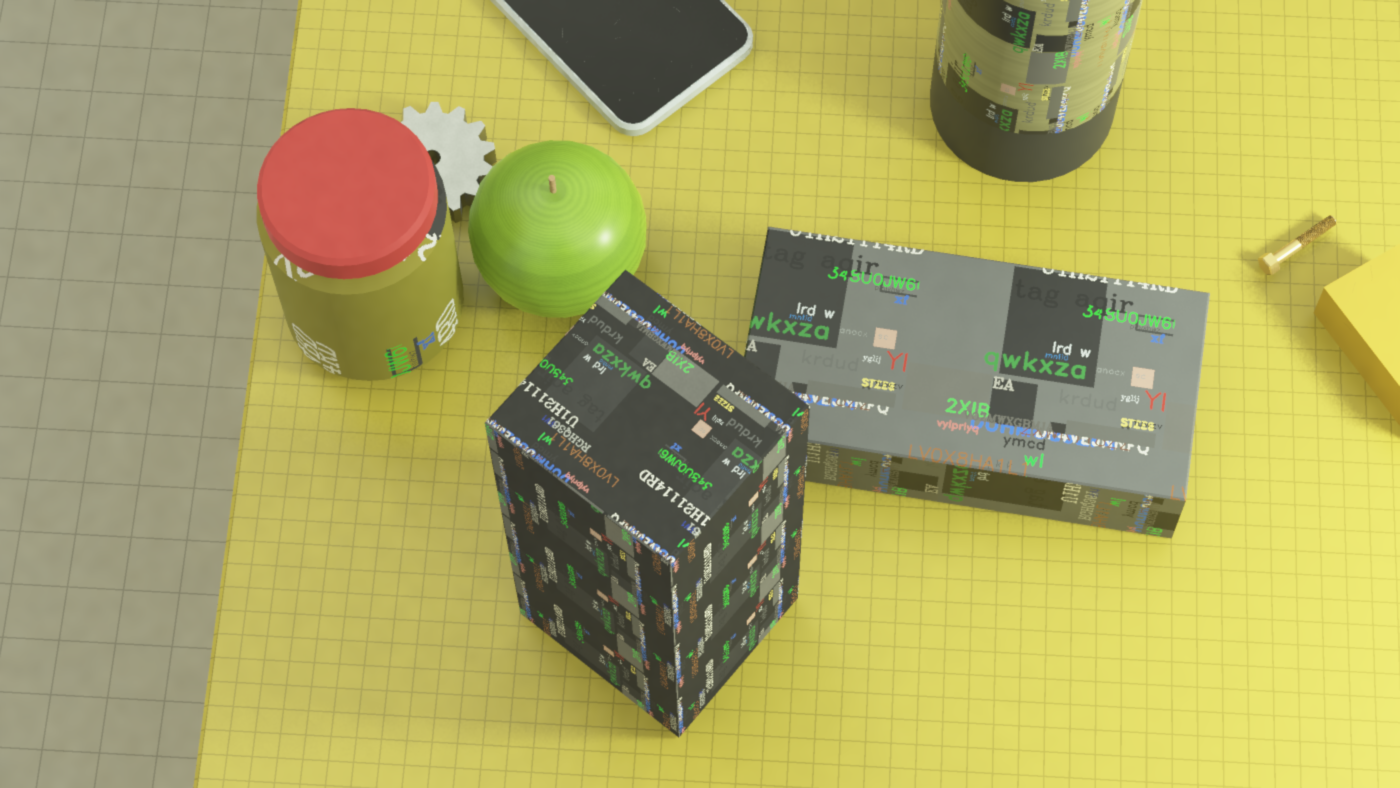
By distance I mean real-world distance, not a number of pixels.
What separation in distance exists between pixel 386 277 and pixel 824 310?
16.9 centimetres

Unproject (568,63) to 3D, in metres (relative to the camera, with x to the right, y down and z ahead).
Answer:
(-0.054, -0.136, 1.226)

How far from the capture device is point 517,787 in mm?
1111

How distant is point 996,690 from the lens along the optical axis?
1.12 m

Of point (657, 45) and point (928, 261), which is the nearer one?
point (928, 261)

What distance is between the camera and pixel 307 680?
1128mm

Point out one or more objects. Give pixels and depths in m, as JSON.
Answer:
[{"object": "bolt", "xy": [1294, 246], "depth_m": 1.192}]

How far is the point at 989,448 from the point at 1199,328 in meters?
0.10

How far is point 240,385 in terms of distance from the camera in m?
1.91

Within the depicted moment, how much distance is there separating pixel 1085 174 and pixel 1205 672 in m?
0.21

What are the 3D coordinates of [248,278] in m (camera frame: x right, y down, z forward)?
(-0.293, -0.075, 1.941)

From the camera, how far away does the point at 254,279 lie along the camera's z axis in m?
1.94

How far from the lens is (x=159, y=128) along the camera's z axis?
6.518ft

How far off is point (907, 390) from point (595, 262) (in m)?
0.13

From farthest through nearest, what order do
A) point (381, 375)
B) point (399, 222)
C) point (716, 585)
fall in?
point (381, 375) → point (399, 222) → point (716, 585)

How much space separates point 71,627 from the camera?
1.84m

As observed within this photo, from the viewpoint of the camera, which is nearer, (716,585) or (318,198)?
(716,585)

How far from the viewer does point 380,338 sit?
3.733 feet
